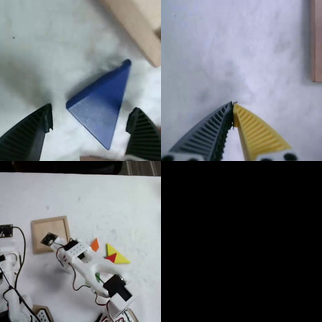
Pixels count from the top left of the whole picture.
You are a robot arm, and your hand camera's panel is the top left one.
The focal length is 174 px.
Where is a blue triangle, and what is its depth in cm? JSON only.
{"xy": [101, 106], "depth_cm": 12.9}
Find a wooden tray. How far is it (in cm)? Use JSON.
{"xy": [135, 21], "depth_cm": 10.4}
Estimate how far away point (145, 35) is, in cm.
10.7
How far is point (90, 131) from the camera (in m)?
0.138
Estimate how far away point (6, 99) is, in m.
0.132
